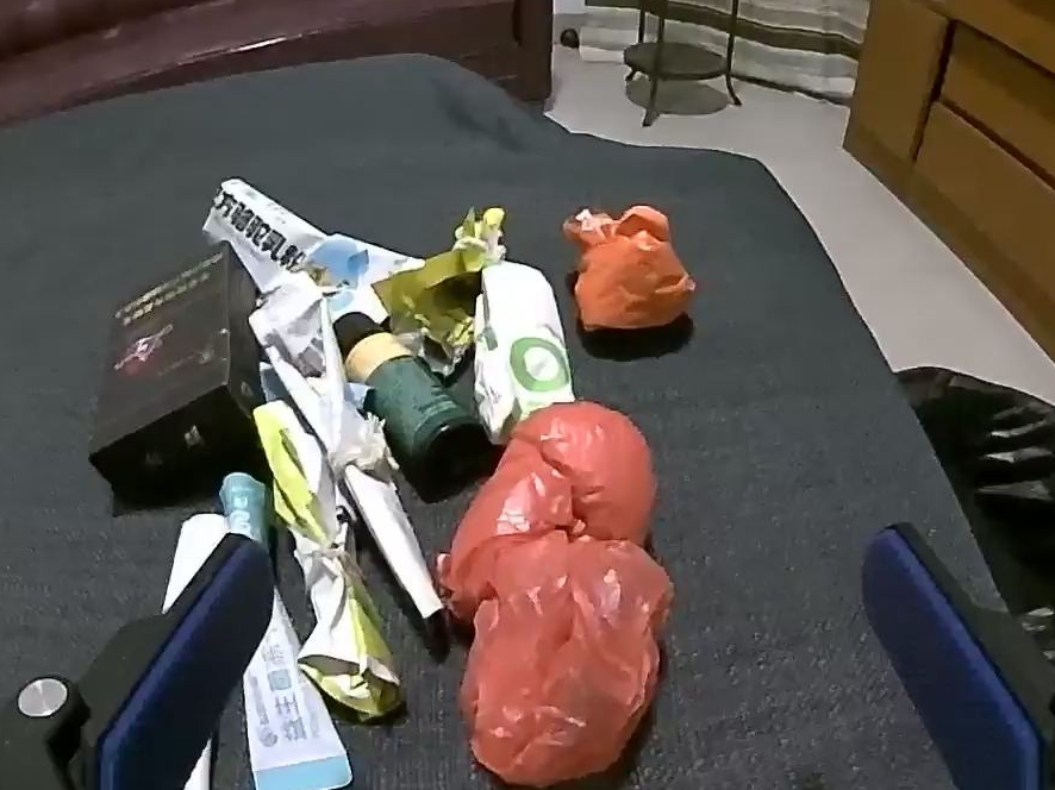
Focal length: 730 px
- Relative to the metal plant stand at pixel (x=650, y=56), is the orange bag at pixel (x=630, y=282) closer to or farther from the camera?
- Closer
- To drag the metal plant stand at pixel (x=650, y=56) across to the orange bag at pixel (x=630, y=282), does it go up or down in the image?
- Down
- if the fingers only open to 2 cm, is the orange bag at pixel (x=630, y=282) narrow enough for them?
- No
